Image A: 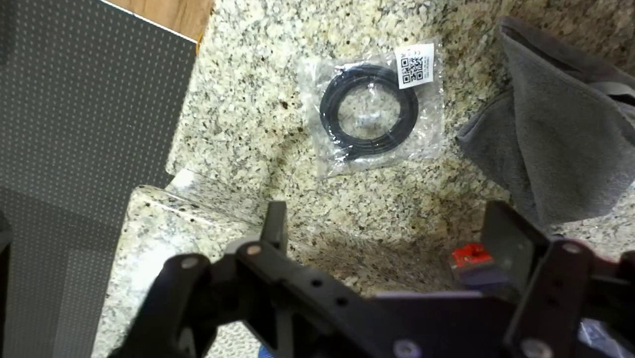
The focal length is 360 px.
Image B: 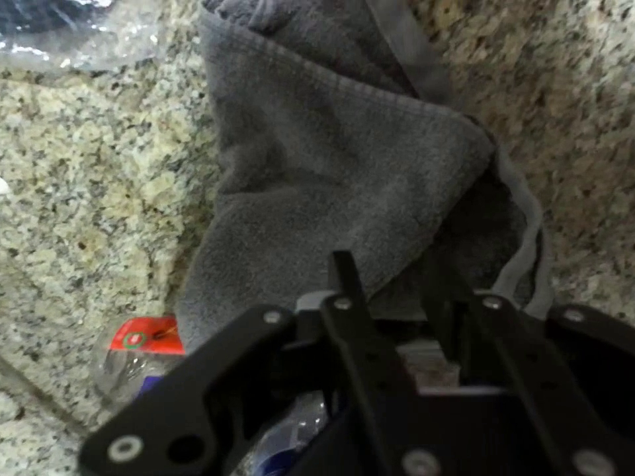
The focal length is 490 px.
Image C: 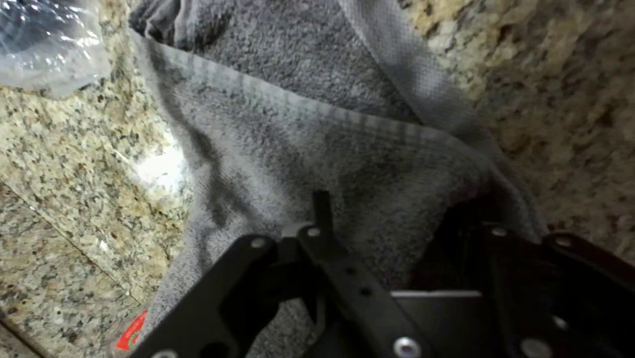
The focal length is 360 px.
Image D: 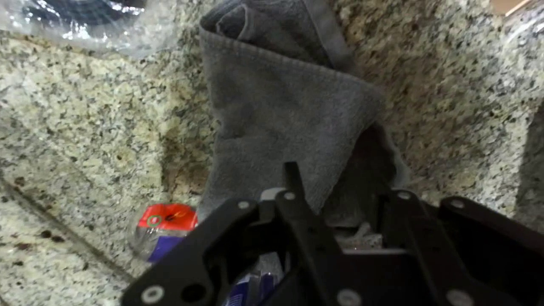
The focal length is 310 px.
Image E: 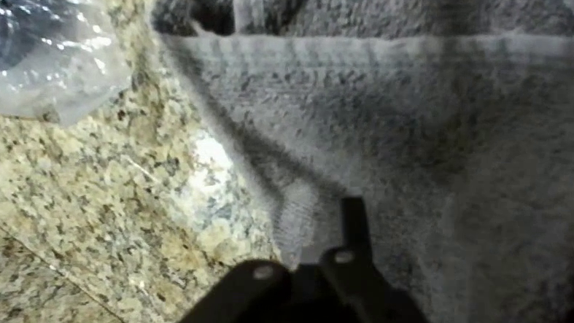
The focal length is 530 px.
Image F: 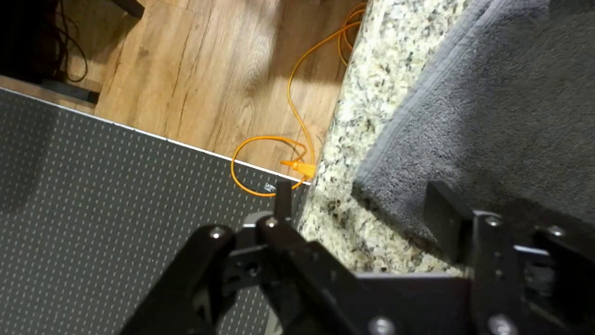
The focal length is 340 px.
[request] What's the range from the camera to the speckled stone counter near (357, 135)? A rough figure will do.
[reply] Roughly 0.29 metres
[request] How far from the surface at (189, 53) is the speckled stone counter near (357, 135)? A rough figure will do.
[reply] Roughly 1.01 metres
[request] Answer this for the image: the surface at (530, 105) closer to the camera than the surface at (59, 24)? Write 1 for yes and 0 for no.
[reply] 1
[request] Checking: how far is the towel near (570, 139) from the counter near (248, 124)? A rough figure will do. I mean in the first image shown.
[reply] Roughly 0.44 metres
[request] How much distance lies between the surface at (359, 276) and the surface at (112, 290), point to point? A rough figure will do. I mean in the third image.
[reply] Roughly 0.33 metres
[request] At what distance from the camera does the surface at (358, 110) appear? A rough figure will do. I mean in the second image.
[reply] Roughly 0.29 metres
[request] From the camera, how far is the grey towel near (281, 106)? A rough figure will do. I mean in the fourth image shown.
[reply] Roughly 0.31 metres
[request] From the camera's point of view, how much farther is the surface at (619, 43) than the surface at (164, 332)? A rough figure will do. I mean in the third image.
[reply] Roughly 0.06 metres
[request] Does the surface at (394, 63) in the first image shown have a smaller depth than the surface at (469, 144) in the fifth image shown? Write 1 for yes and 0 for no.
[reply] 0
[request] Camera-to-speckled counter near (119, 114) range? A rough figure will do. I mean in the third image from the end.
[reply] Roughly 0.36 metres
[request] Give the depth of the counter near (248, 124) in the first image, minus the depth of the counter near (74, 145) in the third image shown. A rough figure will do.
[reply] 0.25 metres
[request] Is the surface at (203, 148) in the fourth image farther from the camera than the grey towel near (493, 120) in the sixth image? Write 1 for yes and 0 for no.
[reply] 1
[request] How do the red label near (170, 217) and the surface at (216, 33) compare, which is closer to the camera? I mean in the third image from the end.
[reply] The surface at (216, 33)
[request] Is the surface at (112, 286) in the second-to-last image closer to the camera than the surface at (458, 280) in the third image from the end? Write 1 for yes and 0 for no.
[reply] 0
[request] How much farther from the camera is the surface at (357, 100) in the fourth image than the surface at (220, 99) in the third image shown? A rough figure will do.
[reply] 0.11 metres
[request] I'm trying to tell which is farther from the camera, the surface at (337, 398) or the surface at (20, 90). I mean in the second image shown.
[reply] The surface at (20, 90)
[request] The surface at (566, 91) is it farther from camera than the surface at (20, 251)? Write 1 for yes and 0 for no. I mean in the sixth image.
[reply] 0
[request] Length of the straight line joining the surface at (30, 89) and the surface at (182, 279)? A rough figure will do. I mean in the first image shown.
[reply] Roughly 1.72 metres
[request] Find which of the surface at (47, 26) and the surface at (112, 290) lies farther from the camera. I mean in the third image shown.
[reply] The surface at (112, 290)
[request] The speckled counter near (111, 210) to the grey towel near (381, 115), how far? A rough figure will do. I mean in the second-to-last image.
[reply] Roughly 0.20 metres
